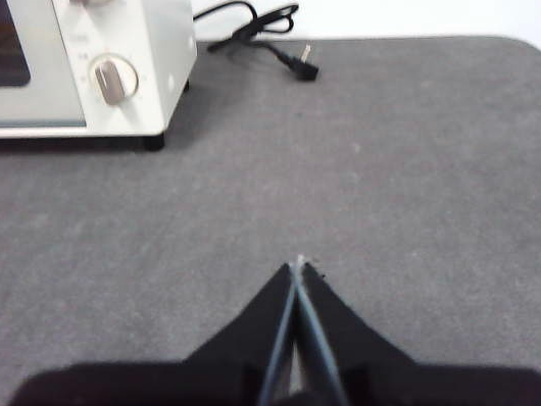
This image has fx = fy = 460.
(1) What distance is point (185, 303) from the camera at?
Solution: 27.9 cm
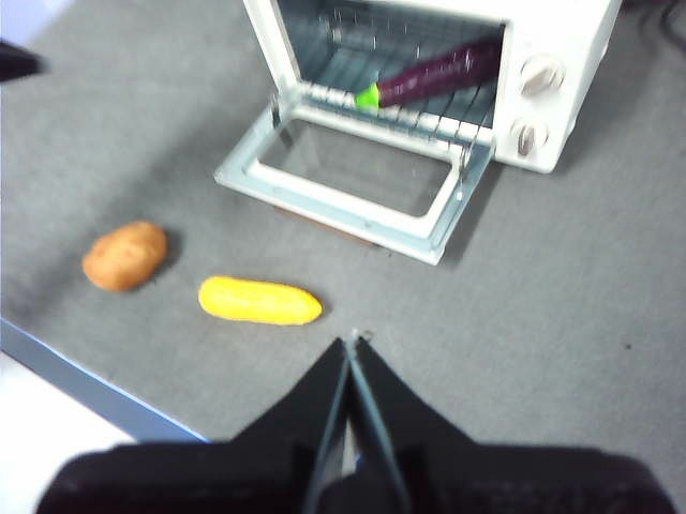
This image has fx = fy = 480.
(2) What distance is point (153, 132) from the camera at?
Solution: 69.6 cm
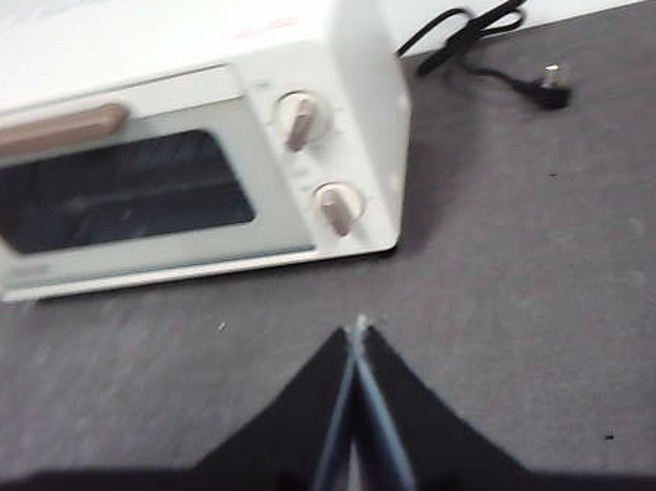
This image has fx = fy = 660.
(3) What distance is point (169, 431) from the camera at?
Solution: 46.8 cm
